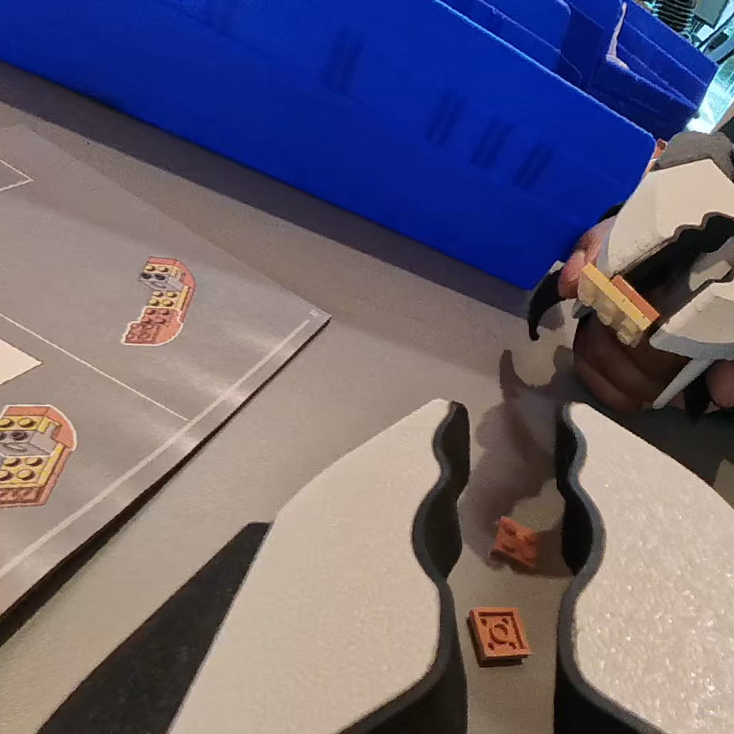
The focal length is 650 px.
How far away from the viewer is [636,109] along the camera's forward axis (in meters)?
0.800

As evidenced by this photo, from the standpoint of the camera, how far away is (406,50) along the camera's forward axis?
289 mm

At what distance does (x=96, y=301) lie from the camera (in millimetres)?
232

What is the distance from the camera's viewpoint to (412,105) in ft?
0.999

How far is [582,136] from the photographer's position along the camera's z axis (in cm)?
30.1

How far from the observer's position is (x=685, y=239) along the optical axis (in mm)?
195

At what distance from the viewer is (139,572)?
0.557 ft
